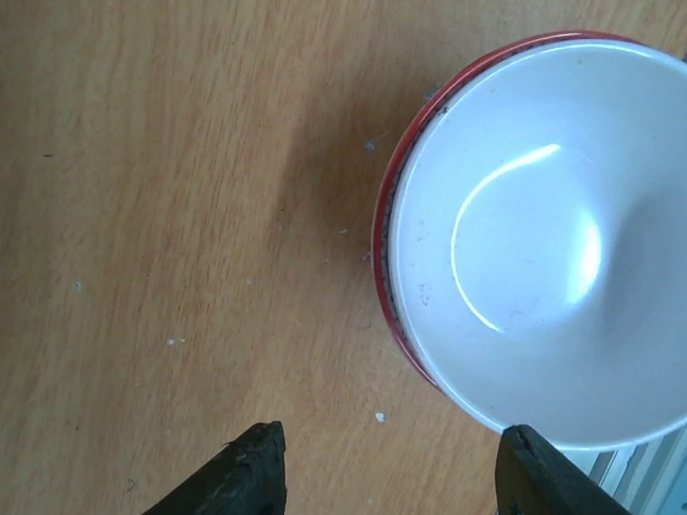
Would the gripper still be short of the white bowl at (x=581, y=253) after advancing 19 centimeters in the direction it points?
no
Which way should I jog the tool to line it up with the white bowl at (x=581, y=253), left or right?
Right!
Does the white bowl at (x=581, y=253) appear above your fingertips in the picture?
Yes
